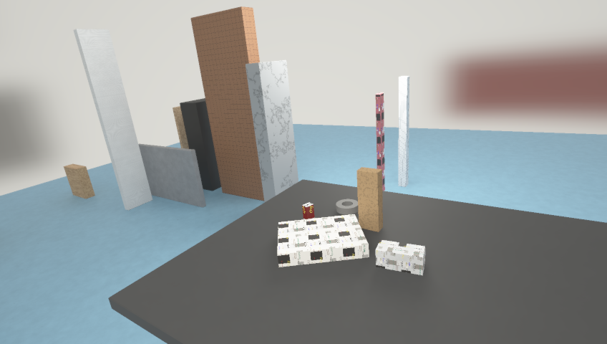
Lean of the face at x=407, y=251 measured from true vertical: 88 degrees
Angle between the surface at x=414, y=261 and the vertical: 0 degrees
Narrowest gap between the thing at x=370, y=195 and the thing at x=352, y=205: 6 centimeters
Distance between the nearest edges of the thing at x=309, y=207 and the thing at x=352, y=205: 8 centimeters
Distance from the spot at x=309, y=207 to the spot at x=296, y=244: 15 centimeters
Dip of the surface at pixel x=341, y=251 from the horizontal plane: 90 degrees
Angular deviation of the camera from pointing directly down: 71 degrees
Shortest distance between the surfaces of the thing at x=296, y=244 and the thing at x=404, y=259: 2 centimeters
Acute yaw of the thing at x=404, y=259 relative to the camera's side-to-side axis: 25 degrees
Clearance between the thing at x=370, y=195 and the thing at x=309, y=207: 12 centimeters
